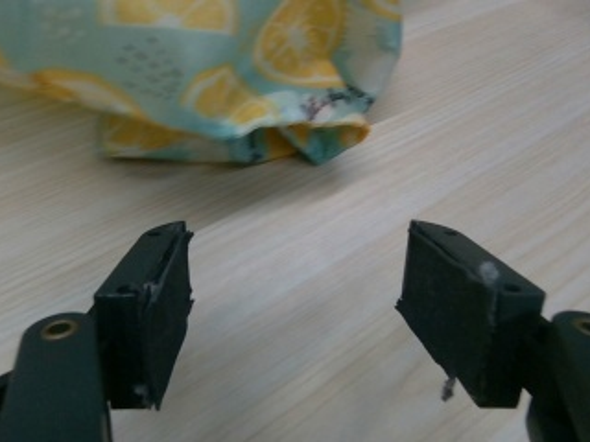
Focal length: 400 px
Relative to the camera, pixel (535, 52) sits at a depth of 22 cm.
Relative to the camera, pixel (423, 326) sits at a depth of 9 cm.
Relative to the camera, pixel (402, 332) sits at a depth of 13 cm.
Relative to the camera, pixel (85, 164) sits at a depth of 14 cm.
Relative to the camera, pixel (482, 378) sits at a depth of 7 cm.
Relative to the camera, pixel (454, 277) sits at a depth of 8 cm.
